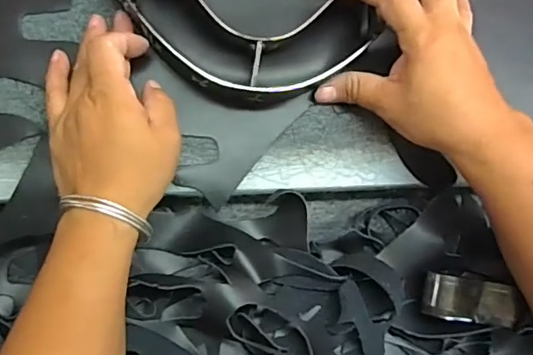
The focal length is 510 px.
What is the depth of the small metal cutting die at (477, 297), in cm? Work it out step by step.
Endpoints: (423, 292), (521, 306)
True size ≈ 7.7 cm
Size in the image = √((521 - 423)² + (306 - 292)²) = 99 px
Depth = focal length · true size / size in the image = 510 · 7.7 / 99 = 39.7 cm
